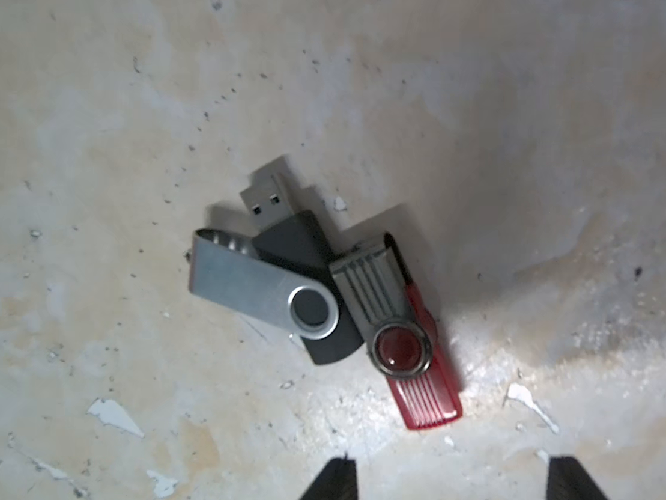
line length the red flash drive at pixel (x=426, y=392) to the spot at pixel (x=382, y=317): 1 inch.
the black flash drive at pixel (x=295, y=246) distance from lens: 5 inches.
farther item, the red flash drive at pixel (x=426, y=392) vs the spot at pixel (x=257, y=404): The spot at pixel (x=257, y=404).
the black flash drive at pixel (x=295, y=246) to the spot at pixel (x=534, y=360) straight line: 3 inches.
